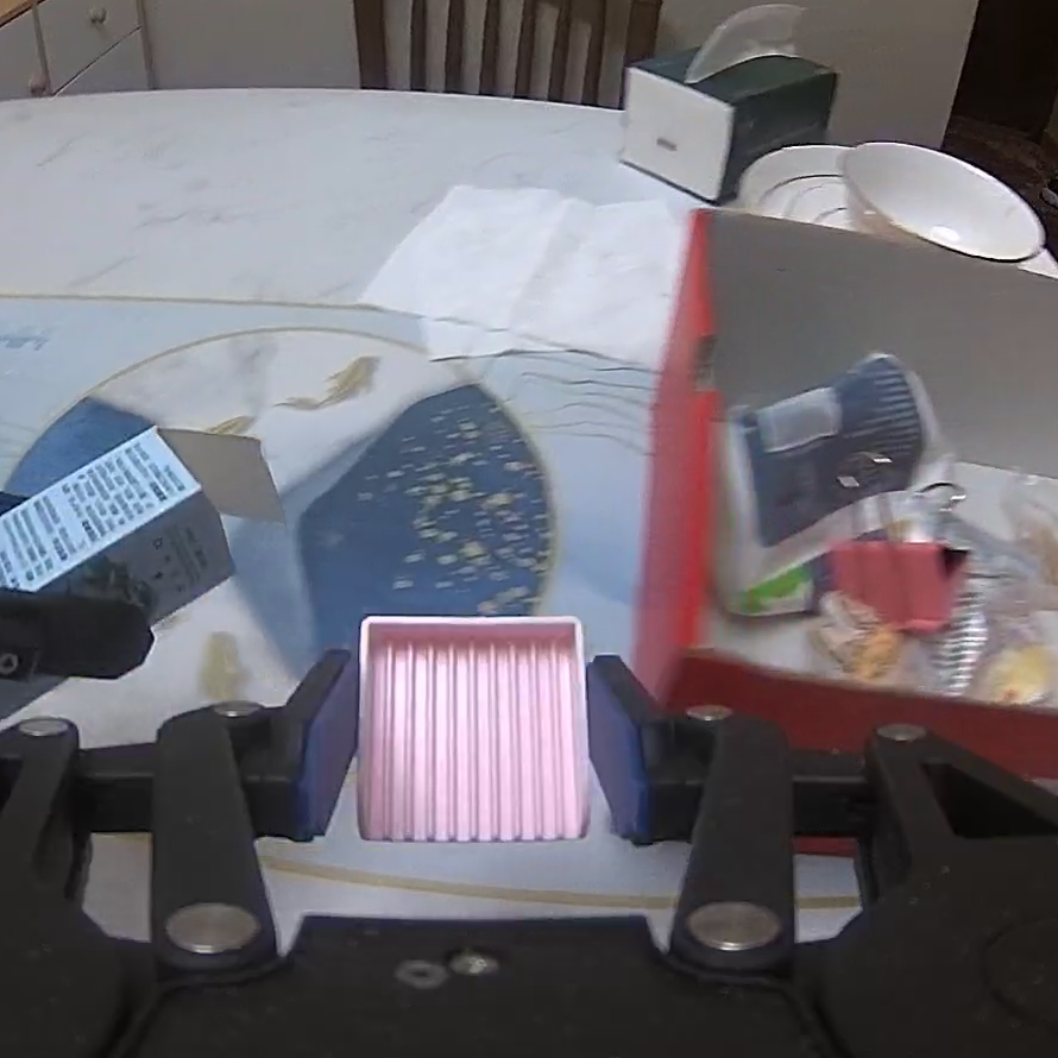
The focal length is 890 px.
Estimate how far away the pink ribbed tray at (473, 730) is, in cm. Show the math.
Actual span ~ 3.9 cm
Opposite edges: (473, 842), (475, 617)
Span in the image = sqrt((475 - 473)**2 + (842 - 617)**2) = 225 px
Distance from the camera = focal length * actual span / span in the image = 890 * 3.9 / 225 = 15.4 cm
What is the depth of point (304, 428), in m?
0.393
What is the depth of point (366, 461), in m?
0.379
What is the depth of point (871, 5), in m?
1.084
